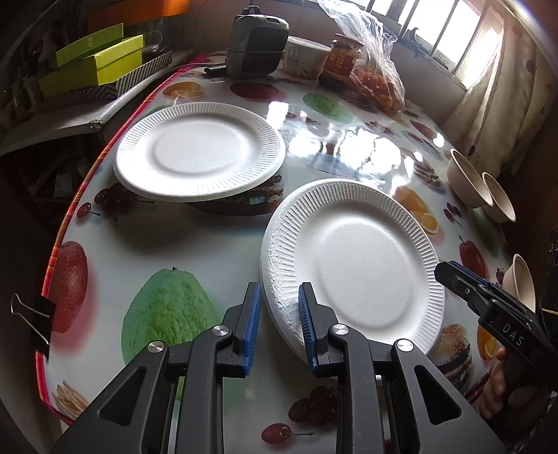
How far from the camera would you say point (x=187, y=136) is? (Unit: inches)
That's 7.9 inches.
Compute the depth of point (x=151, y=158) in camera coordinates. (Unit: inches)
Looks like 6.8 inches.
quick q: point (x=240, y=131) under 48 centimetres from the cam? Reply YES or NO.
YES
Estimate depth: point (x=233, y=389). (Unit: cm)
Roughly 10.8 centimetres.
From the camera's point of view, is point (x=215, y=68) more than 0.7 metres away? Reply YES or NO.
NO
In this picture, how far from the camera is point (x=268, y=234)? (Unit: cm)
Looks like 14.1 centimetres.
